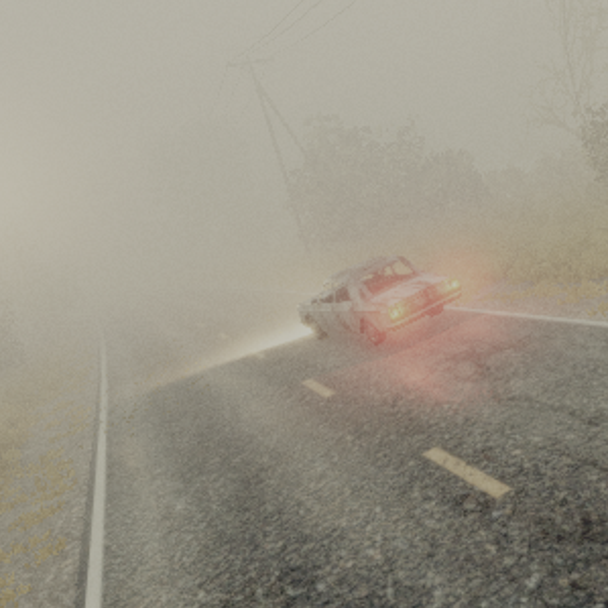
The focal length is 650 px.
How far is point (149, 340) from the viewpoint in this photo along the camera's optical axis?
2695cm

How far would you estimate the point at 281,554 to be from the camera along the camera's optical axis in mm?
6347

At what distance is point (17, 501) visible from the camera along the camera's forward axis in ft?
41.2

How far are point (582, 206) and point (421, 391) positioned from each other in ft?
41.9

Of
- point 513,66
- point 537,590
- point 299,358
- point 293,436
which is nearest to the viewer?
point 537,590

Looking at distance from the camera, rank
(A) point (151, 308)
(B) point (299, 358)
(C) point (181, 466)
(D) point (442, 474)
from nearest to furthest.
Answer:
(D) point (442, 474) → (C) point (181, 466) → (B) point (299, 358) → (A) point (151, 308)

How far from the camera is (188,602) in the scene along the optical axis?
6.31m

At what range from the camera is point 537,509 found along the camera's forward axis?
5172 mm

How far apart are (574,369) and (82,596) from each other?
610cm

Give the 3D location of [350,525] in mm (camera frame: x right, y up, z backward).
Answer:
(485, -2081, -6258)

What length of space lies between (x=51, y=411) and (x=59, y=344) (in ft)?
66.1

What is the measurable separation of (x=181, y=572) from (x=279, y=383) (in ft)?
18.7

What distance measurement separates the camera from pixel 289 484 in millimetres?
7768

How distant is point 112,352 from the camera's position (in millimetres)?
28116

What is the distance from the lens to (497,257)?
1567cm

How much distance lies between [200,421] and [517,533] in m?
7.90

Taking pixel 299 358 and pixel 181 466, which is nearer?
pixel 181 466

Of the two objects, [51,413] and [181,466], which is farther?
[51,413]

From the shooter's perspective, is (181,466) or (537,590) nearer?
(537,590)

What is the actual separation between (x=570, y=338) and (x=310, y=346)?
6.74 metres
